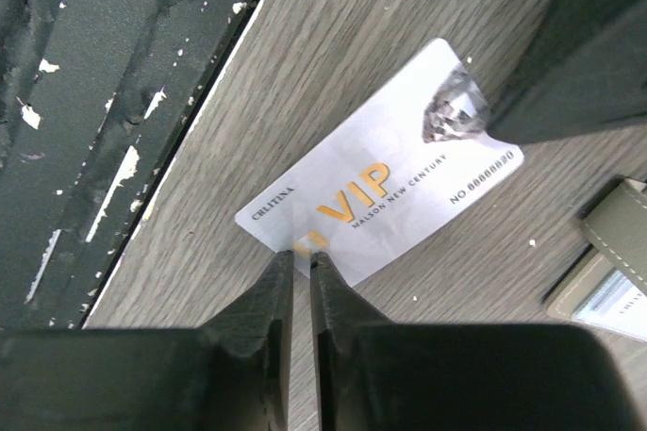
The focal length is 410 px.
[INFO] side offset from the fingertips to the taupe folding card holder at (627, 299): right 128 millimeters
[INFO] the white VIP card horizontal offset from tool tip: right 35 millimeters
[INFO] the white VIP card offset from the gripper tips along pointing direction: 14 millimeters
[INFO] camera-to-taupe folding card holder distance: 159 millimeters
